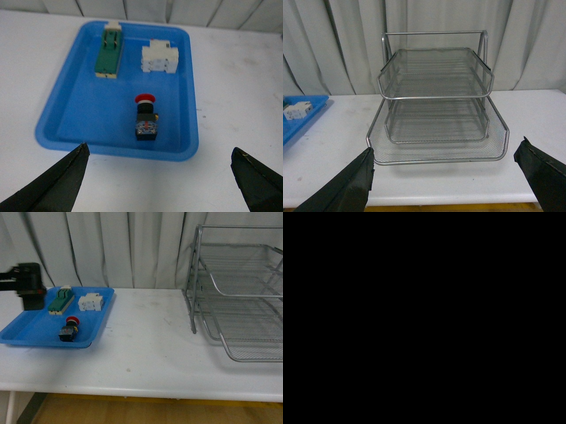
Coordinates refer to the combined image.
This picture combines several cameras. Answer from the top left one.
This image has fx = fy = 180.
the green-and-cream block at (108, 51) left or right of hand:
left
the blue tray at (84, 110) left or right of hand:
left
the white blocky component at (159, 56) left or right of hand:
right
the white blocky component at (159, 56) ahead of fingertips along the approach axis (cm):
30.3
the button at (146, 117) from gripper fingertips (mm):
197
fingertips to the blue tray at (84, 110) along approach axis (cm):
21.7
